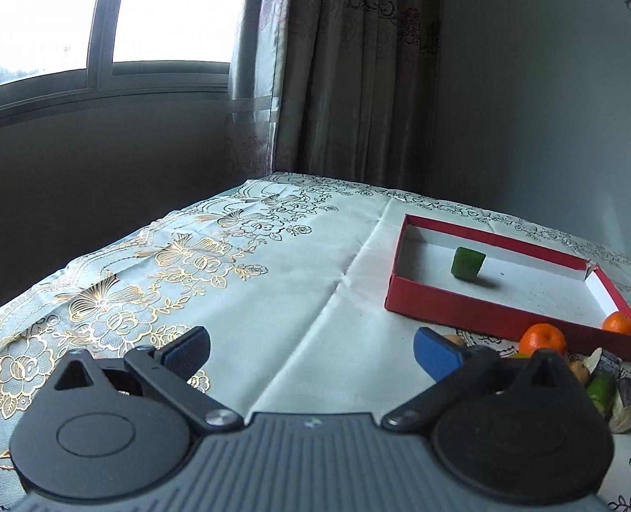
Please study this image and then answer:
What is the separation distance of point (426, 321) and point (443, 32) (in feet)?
4.56

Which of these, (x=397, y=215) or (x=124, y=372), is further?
(x=397, y=215)

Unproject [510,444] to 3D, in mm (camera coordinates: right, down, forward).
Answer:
(39, 38, 44)

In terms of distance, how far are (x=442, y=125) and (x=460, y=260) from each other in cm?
112.3

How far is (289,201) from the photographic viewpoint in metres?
0.53

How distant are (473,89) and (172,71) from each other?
1133 millimetres

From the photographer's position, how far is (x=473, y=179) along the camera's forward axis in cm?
115.9

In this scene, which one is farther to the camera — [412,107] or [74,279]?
[412,107]

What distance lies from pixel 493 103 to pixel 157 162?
1.24 metres

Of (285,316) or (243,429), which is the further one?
(285,316)

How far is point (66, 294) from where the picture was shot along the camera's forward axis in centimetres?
22.3

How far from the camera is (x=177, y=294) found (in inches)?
10.06

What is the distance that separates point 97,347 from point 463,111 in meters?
1.39

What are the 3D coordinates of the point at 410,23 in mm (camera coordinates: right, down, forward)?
(380, -922, 931)

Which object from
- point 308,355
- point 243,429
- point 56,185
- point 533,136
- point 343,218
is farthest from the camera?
point 533,136

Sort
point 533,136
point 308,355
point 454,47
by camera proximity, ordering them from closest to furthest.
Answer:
point 308,355 < point 533,136 < point 454,47

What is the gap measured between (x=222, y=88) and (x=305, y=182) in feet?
1.31

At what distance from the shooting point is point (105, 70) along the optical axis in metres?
0.51

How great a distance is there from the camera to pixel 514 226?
0.54 metres

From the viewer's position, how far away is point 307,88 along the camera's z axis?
0.72 m

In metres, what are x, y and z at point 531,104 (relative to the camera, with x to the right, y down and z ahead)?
(0.848, -0.592, 0.882)

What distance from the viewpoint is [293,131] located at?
0.73m

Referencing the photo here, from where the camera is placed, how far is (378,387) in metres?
0.19
